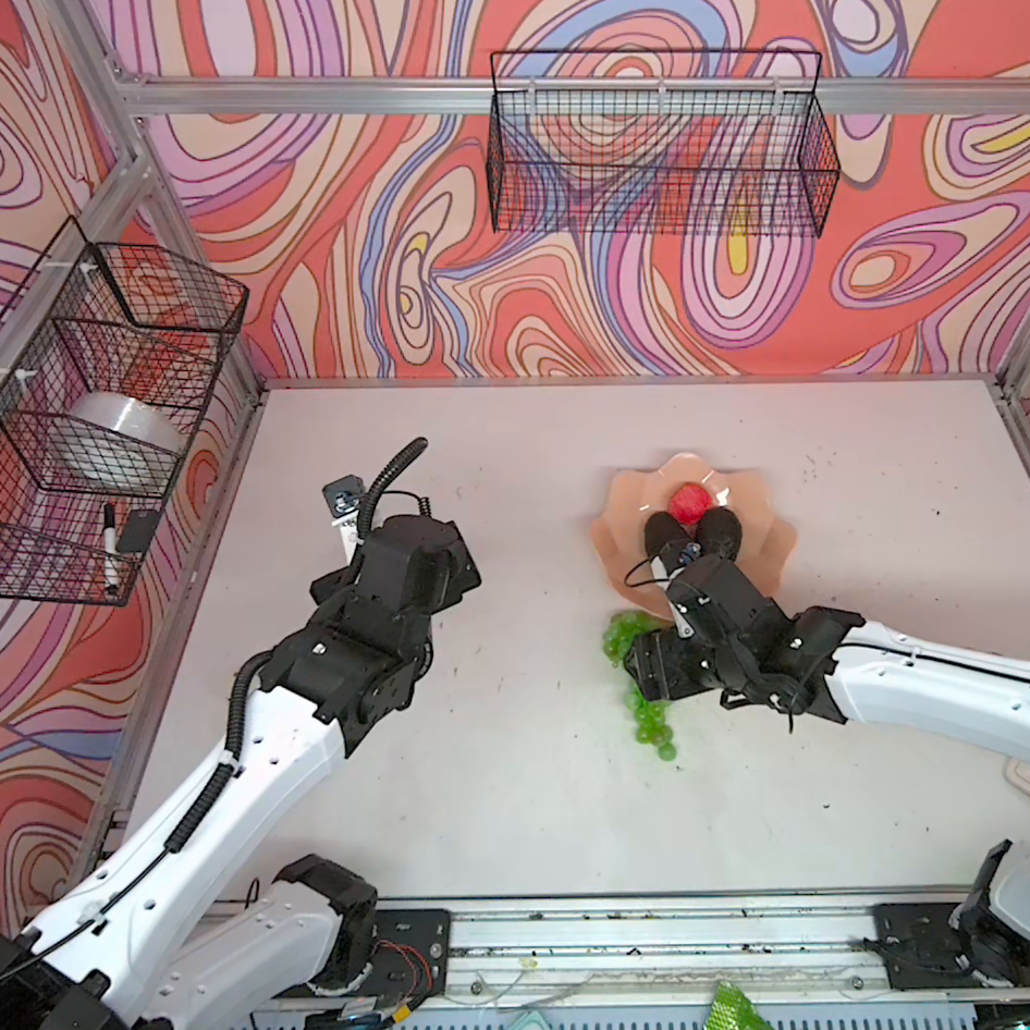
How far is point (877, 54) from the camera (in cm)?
92.0
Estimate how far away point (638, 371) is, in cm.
127.9
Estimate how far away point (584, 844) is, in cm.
83.3
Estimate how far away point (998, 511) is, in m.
1.10
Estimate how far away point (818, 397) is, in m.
1.25
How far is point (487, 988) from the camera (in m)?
0.74
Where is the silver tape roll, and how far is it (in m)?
(121, 437), 0.708 m
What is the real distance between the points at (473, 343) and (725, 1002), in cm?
89.0
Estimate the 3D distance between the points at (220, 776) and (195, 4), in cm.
80.4
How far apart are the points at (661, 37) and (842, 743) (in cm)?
81.4
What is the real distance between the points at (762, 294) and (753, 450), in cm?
23.1
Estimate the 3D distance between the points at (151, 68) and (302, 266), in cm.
28.7
